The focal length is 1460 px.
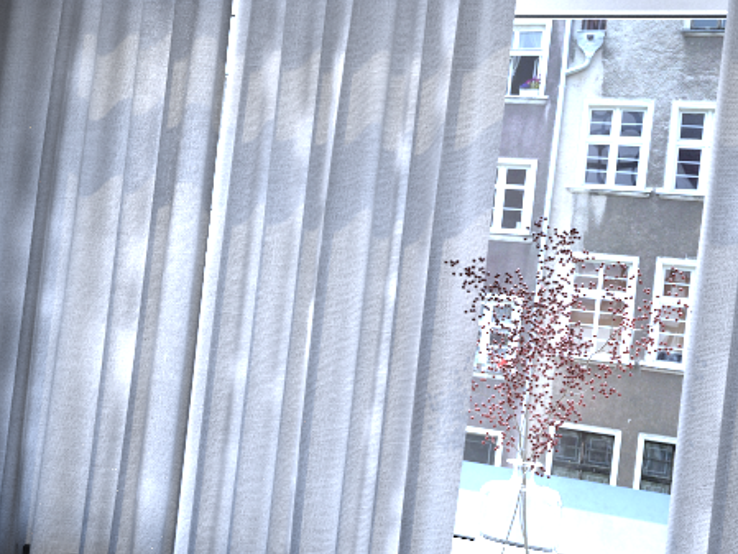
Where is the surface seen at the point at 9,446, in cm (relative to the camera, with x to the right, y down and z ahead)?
(-89, 42, 355)

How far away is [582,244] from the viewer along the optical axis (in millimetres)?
3418

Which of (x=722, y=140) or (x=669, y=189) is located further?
(x=669, y=189)

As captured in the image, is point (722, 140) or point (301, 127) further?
point (301, 127)

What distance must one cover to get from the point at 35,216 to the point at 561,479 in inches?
55.6

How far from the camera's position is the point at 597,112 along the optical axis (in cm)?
342

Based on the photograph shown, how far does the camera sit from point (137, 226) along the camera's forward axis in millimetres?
3474

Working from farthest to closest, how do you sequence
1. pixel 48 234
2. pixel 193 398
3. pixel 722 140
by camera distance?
pixel 48 234
pixel 193 398
pixel 722 140

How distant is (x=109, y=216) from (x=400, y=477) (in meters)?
0.99

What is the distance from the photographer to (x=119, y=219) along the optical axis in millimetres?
3477

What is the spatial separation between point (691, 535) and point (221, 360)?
3.51 ft

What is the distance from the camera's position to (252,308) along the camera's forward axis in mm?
3317

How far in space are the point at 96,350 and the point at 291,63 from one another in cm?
86

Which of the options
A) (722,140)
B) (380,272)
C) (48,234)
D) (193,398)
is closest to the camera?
(722,140)

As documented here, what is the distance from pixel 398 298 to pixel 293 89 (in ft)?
1.78

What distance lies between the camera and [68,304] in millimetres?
3500

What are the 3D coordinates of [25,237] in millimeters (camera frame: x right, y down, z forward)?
(-867, -100, 3619)

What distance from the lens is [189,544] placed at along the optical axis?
3.28 metres

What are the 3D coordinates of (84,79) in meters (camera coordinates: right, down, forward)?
(-0.71, -0.49, 3.59)

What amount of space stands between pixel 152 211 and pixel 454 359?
0.82 metres

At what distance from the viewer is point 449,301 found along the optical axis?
3091mm

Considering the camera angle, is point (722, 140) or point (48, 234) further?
point (48, 234)

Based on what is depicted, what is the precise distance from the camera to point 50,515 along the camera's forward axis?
349 cm
